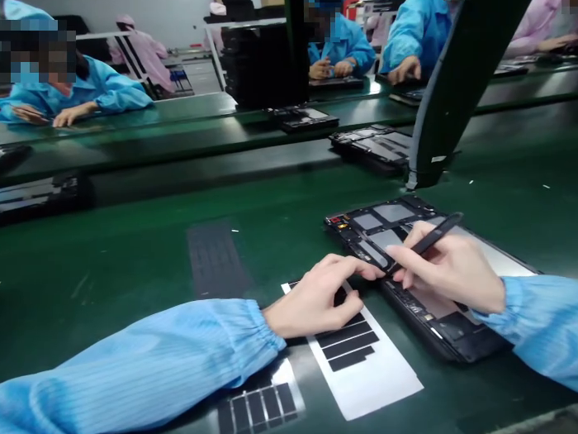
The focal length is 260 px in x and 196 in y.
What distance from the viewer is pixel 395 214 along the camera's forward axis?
34.9 cm

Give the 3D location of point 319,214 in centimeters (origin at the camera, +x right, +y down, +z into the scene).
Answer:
(4.8, -0.4, 40.1)

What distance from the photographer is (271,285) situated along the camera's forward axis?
0.295 metres

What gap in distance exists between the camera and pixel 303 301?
0.731ft

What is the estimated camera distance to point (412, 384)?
19.6 centimetres

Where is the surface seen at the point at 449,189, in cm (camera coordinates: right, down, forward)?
(26.8, -6.1, 42.2)

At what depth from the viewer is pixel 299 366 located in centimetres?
21.9

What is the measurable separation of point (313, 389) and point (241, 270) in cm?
17.6

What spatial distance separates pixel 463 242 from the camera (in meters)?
0.207

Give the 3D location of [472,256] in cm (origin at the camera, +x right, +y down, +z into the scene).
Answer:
(15.1, 4.3, 20.3)

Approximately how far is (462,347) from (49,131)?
1357 mm

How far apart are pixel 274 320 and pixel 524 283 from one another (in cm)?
21.3

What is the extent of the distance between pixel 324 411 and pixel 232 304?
0.443ft

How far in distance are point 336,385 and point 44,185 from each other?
2.220ft

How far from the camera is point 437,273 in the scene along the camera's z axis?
20.5cm

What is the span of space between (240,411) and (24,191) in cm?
62.4

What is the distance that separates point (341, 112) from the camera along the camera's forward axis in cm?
109.2

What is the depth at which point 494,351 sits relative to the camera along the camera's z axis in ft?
0.628
